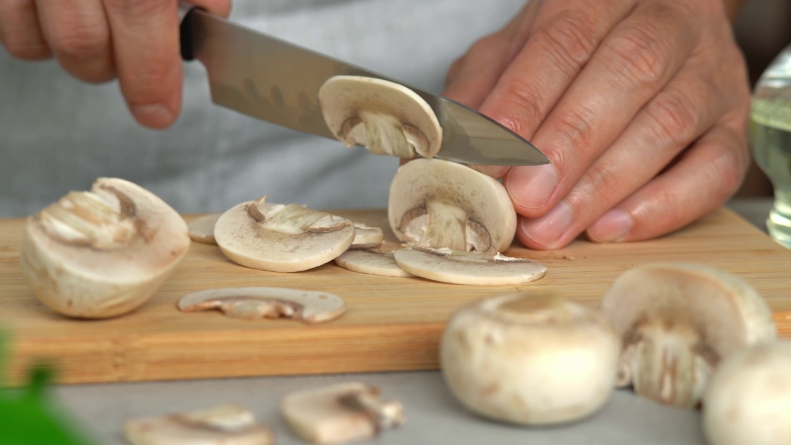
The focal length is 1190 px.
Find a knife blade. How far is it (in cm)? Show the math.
Pixel: (299, 81)
Opposite edges: (182, 44), (545, 161)
Size in the image = sqrt((545 - 182)^2 + (161 - 44)^2) = 381 px
Actual size: about 13.5 cm
Distance from the camera = focal length * actual size / size in the image = 1190 * 13.5 / 381 = 42.2 cm
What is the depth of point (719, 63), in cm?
45.4
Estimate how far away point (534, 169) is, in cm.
38.8
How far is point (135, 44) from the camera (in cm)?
42.4
